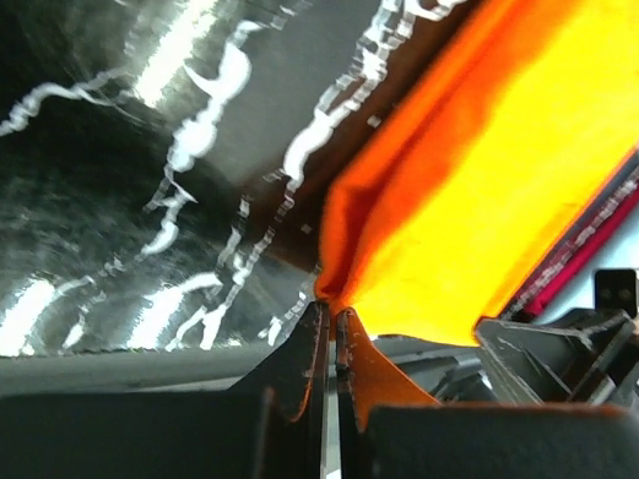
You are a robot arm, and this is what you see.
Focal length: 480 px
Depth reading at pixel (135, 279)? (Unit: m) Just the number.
0.119

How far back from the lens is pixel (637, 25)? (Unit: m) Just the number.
0.179

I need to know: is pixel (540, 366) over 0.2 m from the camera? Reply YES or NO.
YES

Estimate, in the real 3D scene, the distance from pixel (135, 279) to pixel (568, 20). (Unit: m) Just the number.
0.152

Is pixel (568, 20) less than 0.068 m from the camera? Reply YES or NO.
NO

